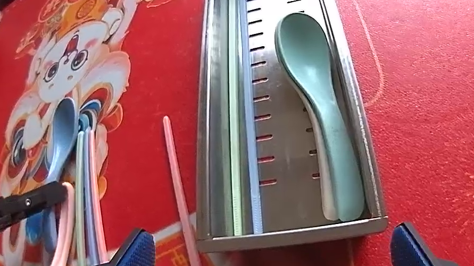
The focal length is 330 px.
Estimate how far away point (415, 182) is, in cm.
18.6
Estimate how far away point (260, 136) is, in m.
0.226
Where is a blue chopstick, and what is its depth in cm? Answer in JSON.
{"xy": [248, 112], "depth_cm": 23.0}
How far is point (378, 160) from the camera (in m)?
0.198
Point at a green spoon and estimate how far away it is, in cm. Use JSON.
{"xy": [306, 59], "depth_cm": 21.7}
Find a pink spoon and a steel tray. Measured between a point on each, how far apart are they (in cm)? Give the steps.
Pink spoon: pixel (57, 260), depth ~ 22.0 cm
Steel tray: pixel (207, 91), depth ~ 20.2 cm
Offset across the image ~ 18.7 cm
Depth offset = 22.0 - 20.2 = 1.8 cm
Straight-line distance = sqrt(offset across the image**2 + depth offset**2) = sqrt(18.7**2 + 1.8**2) = 18.8 cm
